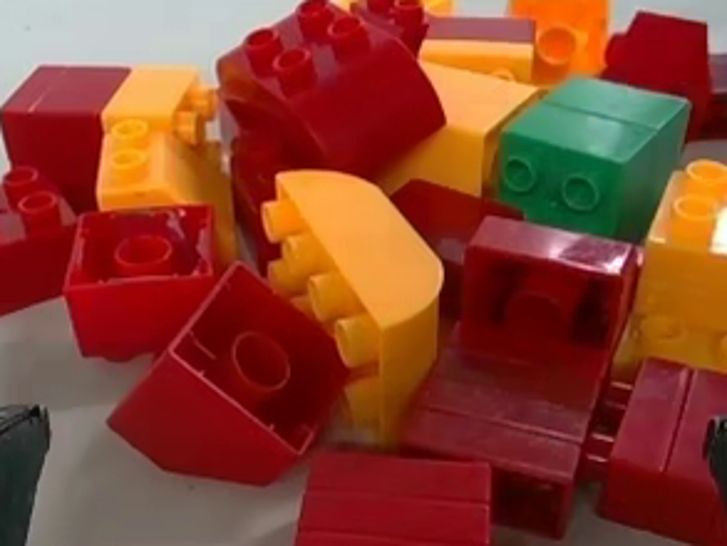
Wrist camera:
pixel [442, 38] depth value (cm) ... 28
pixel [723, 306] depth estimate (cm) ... 21
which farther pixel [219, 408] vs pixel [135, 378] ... pixel [135, 378]
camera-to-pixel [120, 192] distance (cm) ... 23
